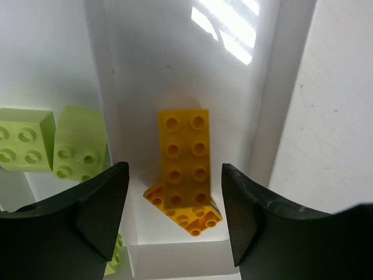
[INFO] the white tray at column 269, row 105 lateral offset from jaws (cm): 6.6 to the right
